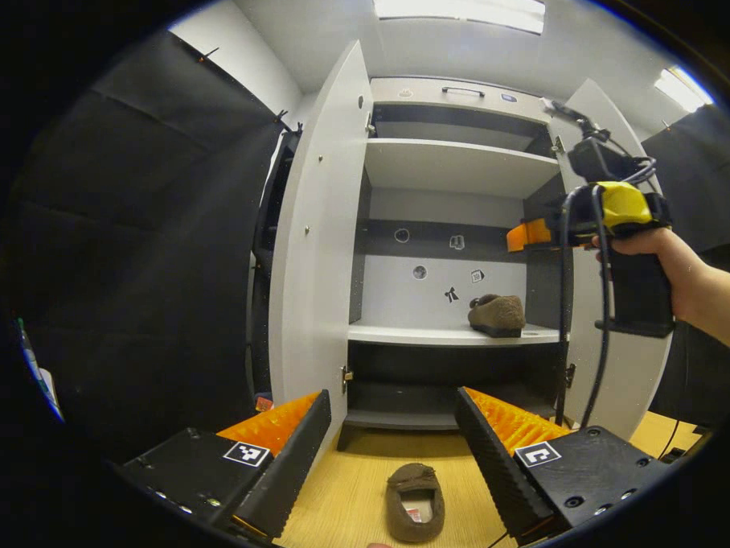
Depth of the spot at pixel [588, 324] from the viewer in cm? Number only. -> 35.6
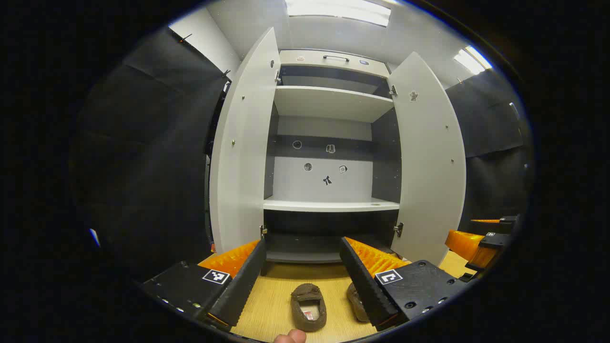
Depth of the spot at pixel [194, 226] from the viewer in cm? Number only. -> 74.5
